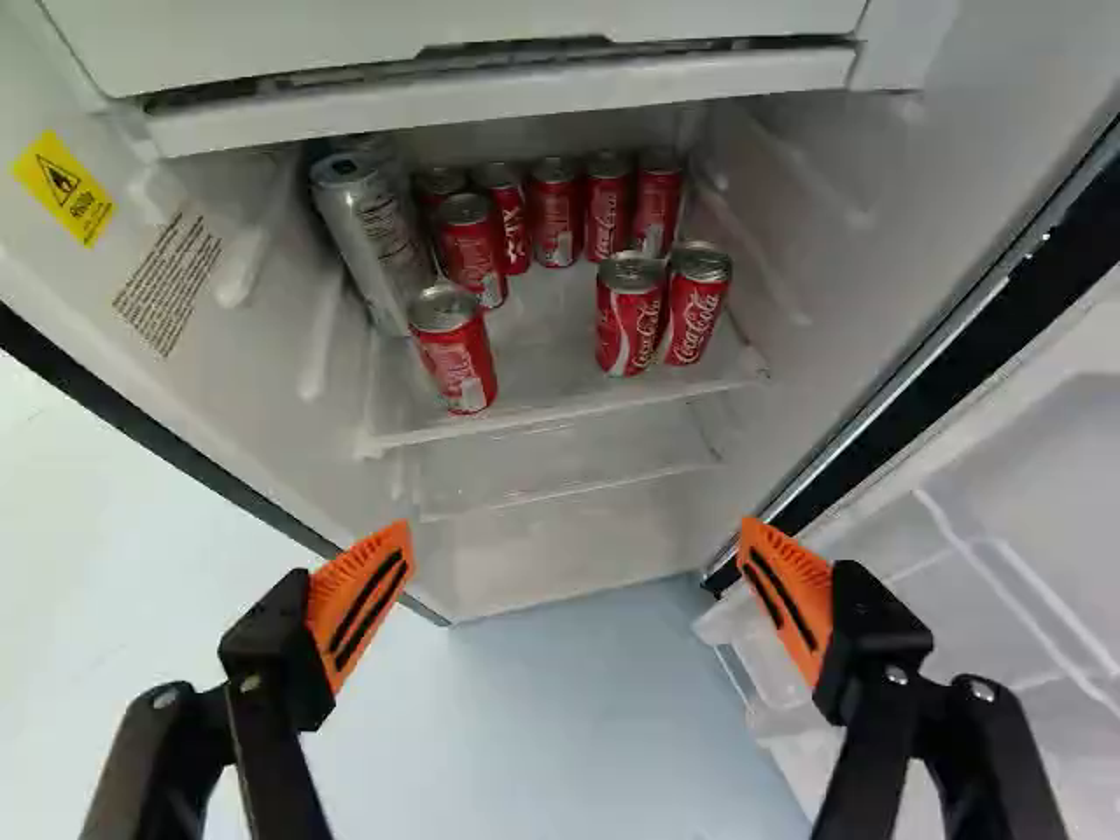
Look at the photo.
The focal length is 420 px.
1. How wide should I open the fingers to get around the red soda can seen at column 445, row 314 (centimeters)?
approximately 5.5 centimeters
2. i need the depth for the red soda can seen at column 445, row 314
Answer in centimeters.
approximately 31.7 centimeters
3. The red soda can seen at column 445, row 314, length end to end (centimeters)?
approximately 11.0 centimeters
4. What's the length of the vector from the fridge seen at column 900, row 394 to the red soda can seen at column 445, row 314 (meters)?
approximately 0.332 meters
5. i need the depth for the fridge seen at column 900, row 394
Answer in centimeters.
approximately 28.7 centimeters
